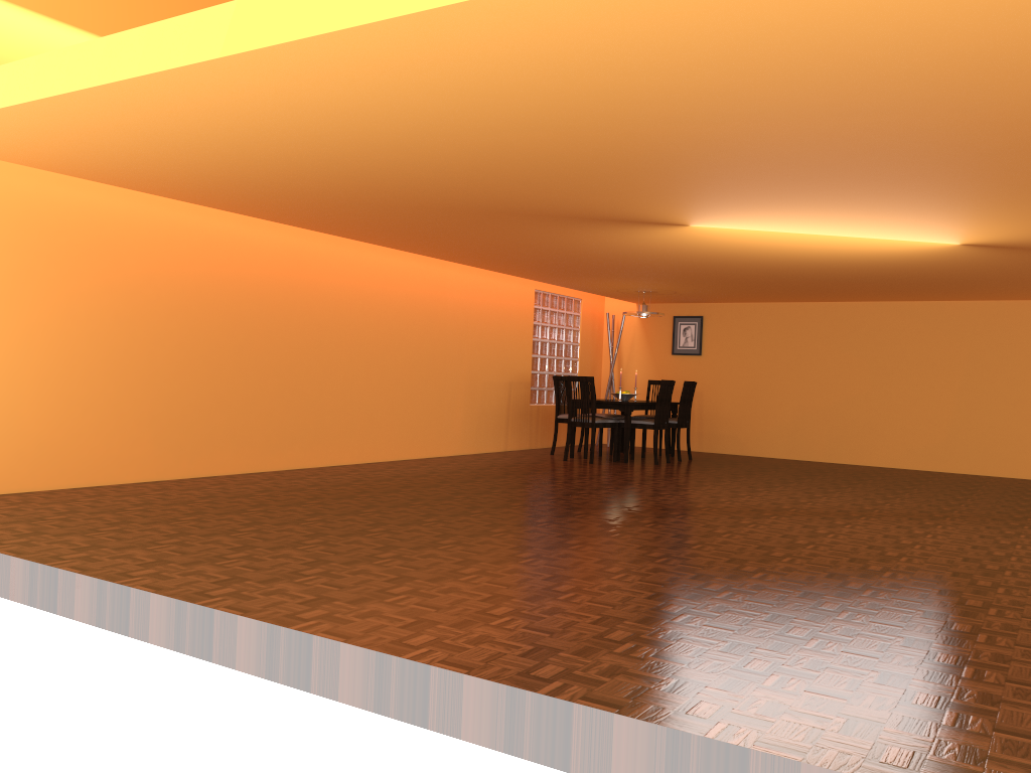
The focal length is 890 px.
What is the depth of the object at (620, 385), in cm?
873.2
